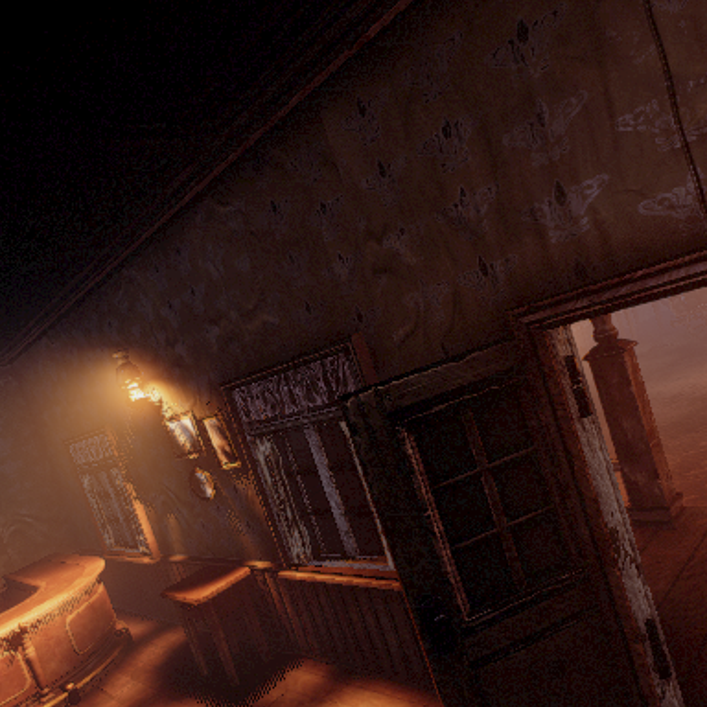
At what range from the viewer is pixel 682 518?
210 inches

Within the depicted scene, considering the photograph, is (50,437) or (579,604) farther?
(50,437)

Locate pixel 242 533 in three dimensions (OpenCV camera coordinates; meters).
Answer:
(-1.01, 1.62, 5.08)

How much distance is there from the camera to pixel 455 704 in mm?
2629

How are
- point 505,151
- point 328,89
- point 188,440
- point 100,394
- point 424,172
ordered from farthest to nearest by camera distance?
point 100,394 > point 188,440 > point 328,89 > point 424,172 > point 505,151

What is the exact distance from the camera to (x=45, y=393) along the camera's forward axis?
24.8 ft

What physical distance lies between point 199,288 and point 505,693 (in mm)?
3441

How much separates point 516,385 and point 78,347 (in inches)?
208

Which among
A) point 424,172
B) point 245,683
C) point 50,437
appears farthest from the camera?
point 50,437

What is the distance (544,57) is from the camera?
8.57 ft

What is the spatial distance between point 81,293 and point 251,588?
3357mm

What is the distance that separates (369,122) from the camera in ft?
10.6

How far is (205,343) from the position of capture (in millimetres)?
4744

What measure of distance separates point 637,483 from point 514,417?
9.83 feet

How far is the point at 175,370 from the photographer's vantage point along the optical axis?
5.16m

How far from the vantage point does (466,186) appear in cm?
296

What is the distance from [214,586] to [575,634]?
3042 mm

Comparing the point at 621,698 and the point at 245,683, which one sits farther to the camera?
the point at 245,683

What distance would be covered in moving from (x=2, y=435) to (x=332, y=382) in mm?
6323

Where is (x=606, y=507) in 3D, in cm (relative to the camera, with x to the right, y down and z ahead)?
(121, 75, 287)

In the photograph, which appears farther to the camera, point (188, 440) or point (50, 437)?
point (50, 437)

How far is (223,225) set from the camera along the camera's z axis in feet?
13.9

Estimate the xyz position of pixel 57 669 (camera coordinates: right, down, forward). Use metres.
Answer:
(-2.88, 3.07, 5.25)
